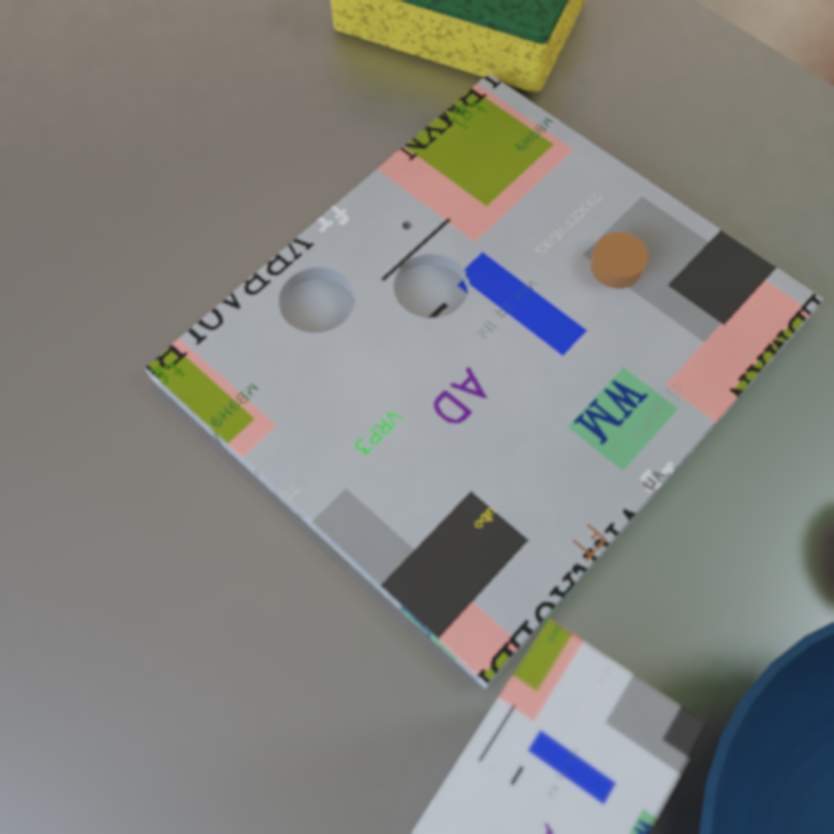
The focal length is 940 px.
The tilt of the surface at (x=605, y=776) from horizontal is 0 deg.
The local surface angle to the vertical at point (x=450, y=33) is 0 deg.
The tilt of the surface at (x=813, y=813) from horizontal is 9 deg.
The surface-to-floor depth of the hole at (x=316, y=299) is 0.9 centimeters.
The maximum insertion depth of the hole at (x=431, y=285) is 0.8 centimeters.
